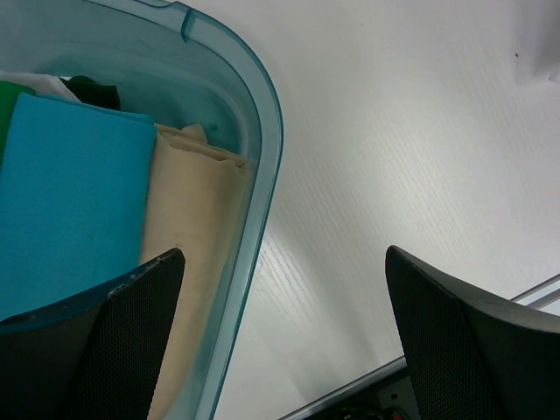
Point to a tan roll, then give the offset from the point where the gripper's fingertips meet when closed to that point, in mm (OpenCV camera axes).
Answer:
(188, 219), offset (-70, -13, 106)

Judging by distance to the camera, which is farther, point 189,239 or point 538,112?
point 538,112

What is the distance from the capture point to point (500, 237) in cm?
32.2

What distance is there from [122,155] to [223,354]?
0.16 metres

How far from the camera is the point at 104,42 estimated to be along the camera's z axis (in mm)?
262

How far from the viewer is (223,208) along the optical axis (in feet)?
0.85

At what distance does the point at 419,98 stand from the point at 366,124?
2.00 inches

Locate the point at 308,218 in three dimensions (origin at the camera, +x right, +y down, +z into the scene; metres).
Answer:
(0.021, 0.006, 0.312)

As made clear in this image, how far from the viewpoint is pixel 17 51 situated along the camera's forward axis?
0.908 ft

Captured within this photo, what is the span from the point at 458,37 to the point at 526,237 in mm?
194

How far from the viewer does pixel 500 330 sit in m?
0.07

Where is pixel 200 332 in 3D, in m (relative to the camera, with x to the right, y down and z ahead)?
(-0.069, 0.099, 0.279)

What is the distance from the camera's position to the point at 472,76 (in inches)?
11.49

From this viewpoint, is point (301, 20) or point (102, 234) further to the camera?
point (301, 20)

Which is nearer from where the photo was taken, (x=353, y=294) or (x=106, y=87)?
(x=106, y=87)

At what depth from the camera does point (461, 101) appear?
0.30 meters

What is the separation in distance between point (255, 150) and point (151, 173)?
9.0 centimetres

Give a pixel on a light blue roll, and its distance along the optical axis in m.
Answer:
(69, 193), 0.217 m

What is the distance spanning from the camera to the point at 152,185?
0.25m
